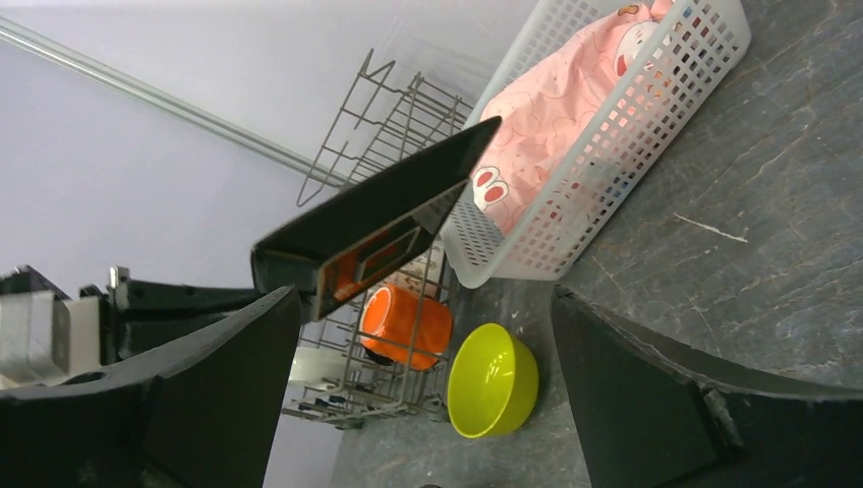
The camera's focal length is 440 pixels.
Question: If a robot mixed up left and right and fetched what it thought was the left one of the thin white scratch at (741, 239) and the orange mug in this image, which would it bring, the thin white scratch or the orange mug?
Answer: The thin white scratch.

Question: If this photo were flipped left to right, would the orange mug appear to the left or right of the thin white scratch?
Answer: Right.

Question: Does reaching the orange mug with the camera take a longer move than reaching the thin white scratch?
Answer: Yes.

